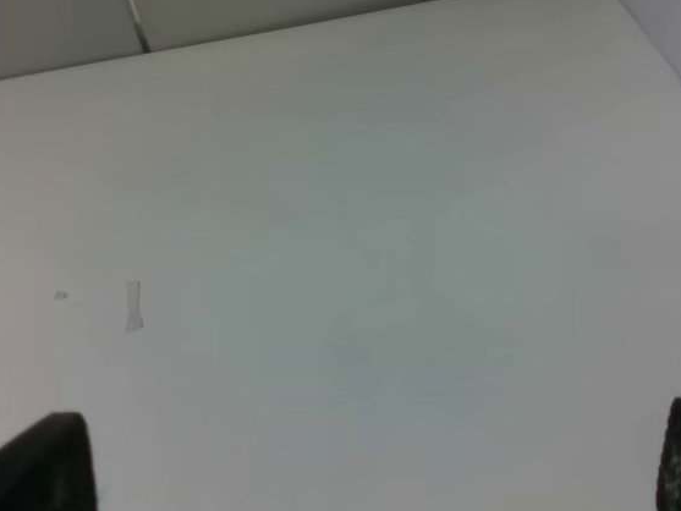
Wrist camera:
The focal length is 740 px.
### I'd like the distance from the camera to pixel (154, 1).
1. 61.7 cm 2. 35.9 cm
1

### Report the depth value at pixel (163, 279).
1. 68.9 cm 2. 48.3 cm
2

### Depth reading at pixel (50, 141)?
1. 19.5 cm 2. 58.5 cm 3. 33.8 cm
2

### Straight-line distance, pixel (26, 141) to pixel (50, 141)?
1.9 cm

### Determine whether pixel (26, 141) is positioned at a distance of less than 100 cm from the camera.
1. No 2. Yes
2

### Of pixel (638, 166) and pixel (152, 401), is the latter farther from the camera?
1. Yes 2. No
2

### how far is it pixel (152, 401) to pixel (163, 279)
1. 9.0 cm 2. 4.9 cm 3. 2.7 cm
1

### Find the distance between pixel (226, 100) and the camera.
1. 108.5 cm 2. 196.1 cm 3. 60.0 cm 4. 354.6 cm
3

